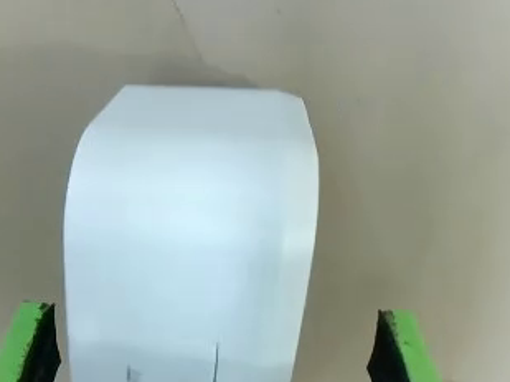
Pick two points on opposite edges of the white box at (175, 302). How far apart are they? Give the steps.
True size ≈ 4.8 cm
Endpoints: (65, 302), (304, 302)
Apparent size = 304 - 65 = 239 px
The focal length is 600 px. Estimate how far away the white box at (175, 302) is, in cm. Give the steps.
Distance from the camera = focal length · true size / apparent size = 600 · 4.8 / 239 = 12.1 cm
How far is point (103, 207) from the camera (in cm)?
11.2
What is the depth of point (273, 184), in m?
0.109
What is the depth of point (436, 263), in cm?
18.4
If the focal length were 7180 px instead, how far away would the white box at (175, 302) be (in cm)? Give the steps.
Distance from the camera = focal length · true size / apparent size = 7180 · 4.8 / 239 = 144.2 cm
